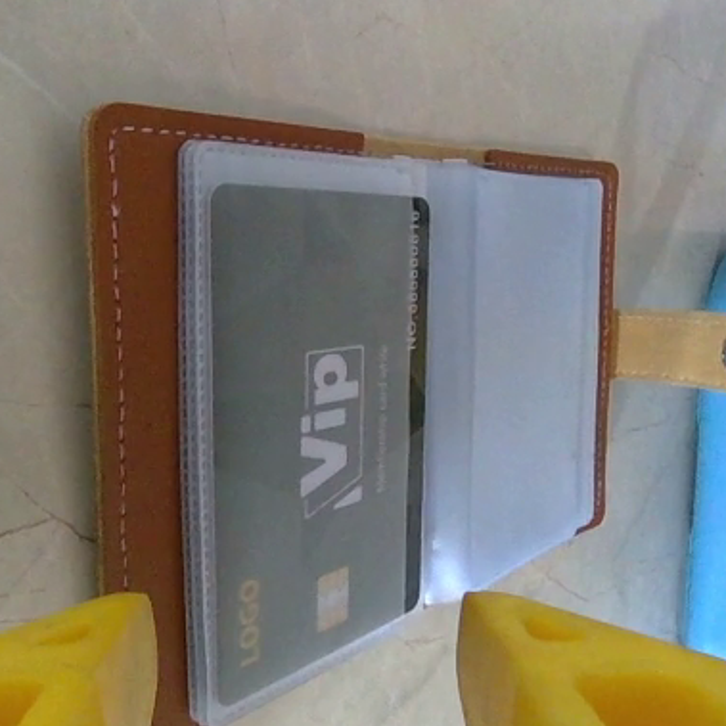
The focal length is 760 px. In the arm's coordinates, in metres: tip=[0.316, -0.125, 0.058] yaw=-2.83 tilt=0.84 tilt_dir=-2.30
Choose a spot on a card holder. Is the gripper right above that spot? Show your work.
Card holder: pixel (135, 385)
Spot straight below the gripper: (155, 567)
Error right in the image ≈ -0.004 m
Error up in the image ≈ 0.029 m
Image right, in the arm's axes = (cos(yaw), sin(yaw)) = (cos(-2.83), sin(-2.83)) = (-0.952, -0.307)
Image up, in the arm's axes = (-sin(yaw), cos(yaw)) = (0.307, -0.952)
Move = error right × image right + error up × image up = -0.004 × (-0.952, -0.307) + 0.029 × (0.307, -0.952) = (0.013, -0.026) m
New position = tip + move = (0.316, -0.125) + (0.013, -0.026) = (0.329, -0.151) m
Distance to move = √(0.013² + (-0.026)²) = 0.029 m
Lined up (within 0.02 m)? 0.029 ≥ 0.02, so no
